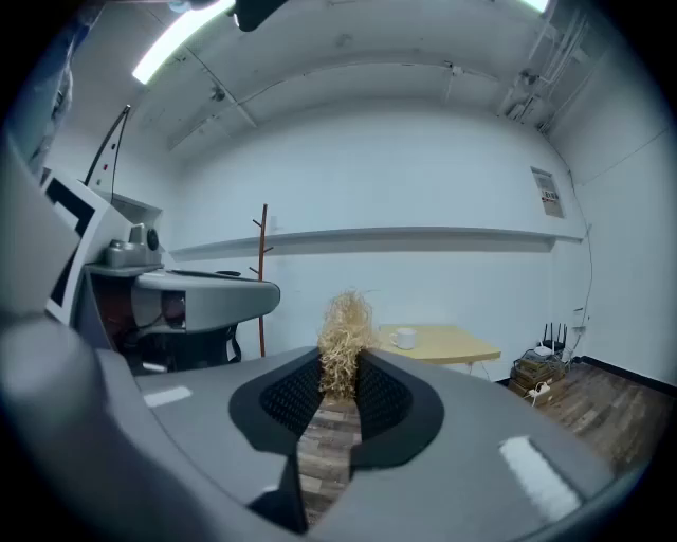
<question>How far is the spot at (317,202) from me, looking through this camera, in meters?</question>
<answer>Approx. 1.217 m</answer>
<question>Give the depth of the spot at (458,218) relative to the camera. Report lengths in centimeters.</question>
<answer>Approx. 96.7 cm</answer>
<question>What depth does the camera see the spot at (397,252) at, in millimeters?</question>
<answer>Approx. 1196 mm</answer>
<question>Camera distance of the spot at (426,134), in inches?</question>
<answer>Approx. 41.3 in</answer>
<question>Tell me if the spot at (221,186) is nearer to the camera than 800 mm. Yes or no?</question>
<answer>No</answer>
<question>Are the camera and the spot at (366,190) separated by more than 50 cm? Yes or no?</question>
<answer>Yes</answer>
